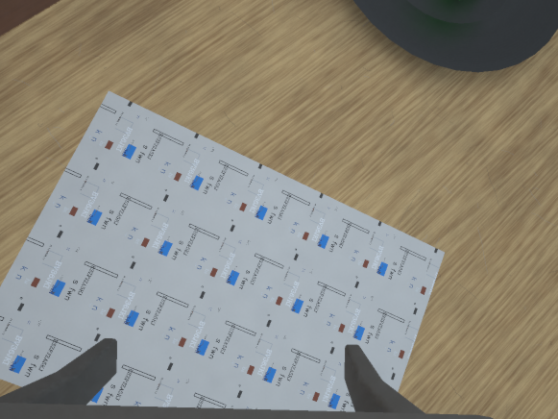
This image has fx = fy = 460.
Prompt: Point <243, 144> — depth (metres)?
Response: 0.361

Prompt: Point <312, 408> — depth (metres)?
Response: 0.343

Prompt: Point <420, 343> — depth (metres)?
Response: 0.369

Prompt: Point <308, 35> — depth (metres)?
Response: 0.387

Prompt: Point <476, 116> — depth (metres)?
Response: 0.411

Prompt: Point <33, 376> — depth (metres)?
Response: 0.307

